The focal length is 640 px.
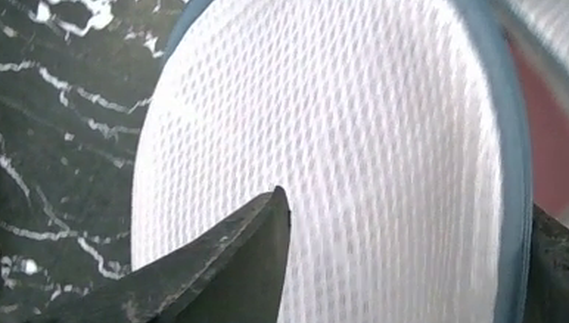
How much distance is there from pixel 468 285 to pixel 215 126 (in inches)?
3.61

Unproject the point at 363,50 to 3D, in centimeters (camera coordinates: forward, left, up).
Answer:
(14.9, -1.9, 2.6)

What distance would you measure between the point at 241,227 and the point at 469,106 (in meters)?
0.051

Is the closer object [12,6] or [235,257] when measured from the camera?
[235,257]

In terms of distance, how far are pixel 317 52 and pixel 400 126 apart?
0.106 feet

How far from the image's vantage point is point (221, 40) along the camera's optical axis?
187 mm

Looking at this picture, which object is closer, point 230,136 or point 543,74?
point 543,74

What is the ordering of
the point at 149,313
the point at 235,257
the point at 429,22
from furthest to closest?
the point at 429,22 → the point at 235,257 → the point at 149,313

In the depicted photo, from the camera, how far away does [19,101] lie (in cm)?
35.7

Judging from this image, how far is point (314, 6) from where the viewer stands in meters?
0.160

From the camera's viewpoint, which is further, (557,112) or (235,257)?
(557,112)

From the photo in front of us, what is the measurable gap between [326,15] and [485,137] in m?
0.056

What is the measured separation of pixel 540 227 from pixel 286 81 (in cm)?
7.9

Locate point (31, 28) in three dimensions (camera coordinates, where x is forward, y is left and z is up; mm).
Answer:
(356, 128, 70)

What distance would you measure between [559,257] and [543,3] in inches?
3.02

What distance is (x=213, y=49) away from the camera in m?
0.190

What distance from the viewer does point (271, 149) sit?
6.77 inches

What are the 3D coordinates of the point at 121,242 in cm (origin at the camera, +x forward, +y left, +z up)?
(34.8, 8.1, -4.1)

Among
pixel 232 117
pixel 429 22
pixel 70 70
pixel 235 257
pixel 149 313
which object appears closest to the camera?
pixel 149 313

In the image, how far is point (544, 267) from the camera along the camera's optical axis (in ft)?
0.332

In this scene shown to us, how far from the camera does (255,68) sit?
0.177 meters

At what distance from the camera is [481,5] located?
12.9 centimetres

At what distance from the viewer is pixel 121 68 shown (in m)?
0.349
